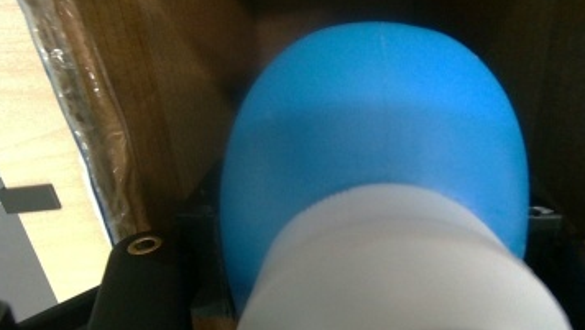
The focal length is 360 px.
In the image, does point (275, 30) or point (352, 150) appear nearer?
point (352, 150)

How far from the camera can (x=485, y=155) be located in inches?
3.14

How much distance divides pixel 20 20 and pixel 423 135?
267 millimetres

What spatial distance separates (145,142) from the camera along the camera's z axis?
0.240 ft

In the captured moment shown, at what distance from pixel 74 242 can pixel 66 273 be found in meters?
0.036

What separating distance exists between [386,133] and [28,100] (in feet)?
0.888

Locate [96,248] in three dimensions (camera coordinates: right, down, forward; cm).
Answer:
(-16.1, 6.9, 30.2)

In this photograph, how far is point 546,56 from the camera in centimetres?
8.5

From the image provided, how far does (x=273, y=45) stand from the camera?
204 mm

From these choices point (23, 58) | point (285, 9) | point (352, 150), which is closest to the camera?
point (352, 150)

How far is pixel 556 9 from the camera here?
8.0cm

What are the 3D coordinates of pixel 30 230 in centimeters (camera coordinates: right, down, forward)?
(-21.2, 5.3, 29.9)

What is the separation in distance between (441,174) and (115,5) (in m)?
0.072

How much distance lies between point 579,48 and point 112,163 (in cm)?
9.7

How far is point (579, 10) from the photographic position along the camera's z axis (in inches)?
2.83

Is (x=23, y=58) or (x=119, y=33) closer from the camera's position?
(x=119, y=33)

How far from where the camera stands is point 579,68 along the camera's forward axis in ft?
0.239

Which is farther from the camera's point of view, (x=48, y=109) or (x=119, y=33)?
(x=48, y=109)

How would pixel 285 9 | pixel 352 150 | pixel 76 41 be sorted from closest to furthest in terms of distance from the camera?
pixel 76 41 → pixel 352 150 → pixel 285 9

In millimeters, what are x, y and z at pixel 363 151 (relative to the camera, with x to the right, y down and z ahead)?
(16, -3, 79)

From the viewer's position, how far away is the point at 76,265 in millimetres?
310

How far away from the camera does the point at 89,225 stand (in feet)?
0.961

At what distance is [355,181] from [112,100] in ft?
0.163
